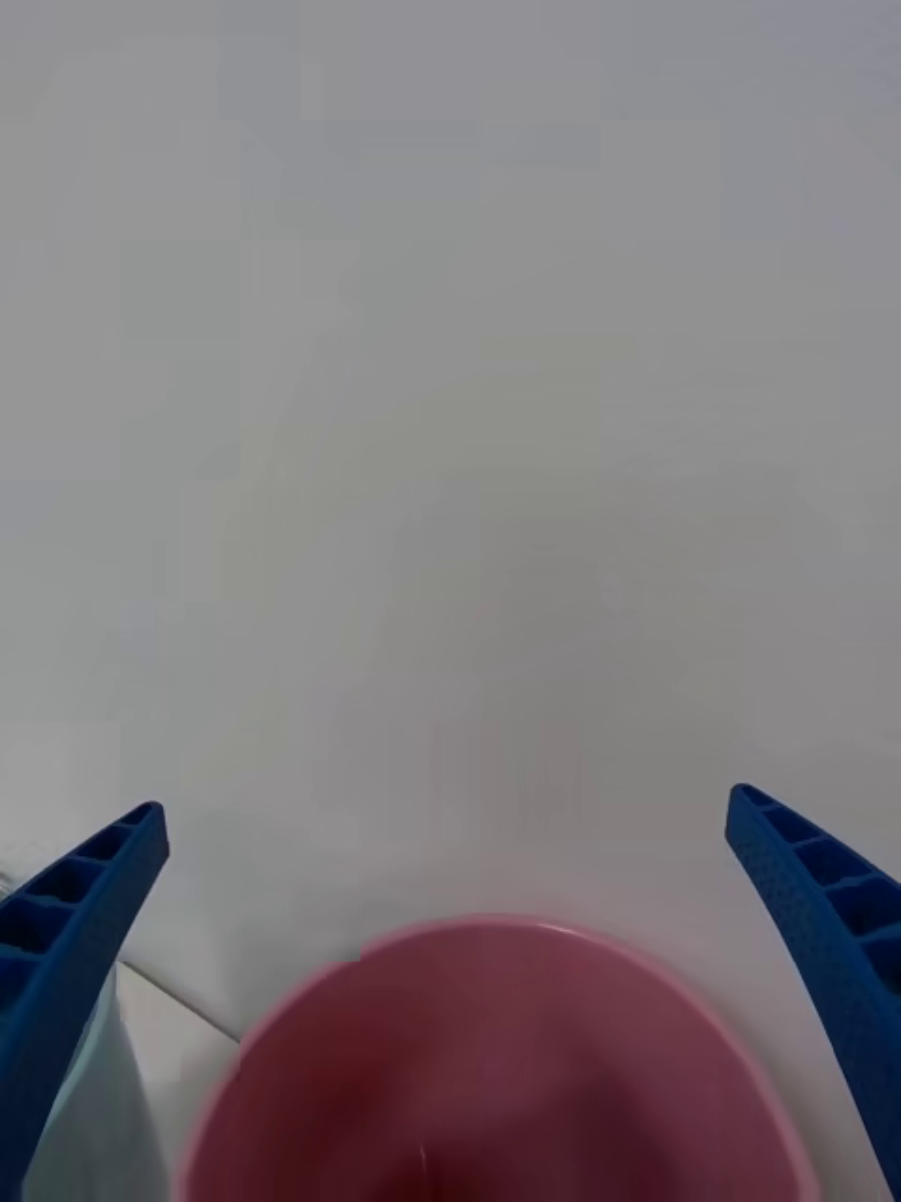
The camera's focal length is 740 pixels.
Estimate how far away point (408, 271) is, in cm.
21.4
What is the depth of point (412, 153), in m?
0.202
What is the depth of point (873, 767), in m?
0.192
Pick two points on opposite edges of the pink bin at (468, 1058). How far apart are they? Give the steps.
Actual size ~ 15.3 cm
Edge pixels: (241, 1060), (749, 1060)
Apparent size = 749 - 241 = 508 px
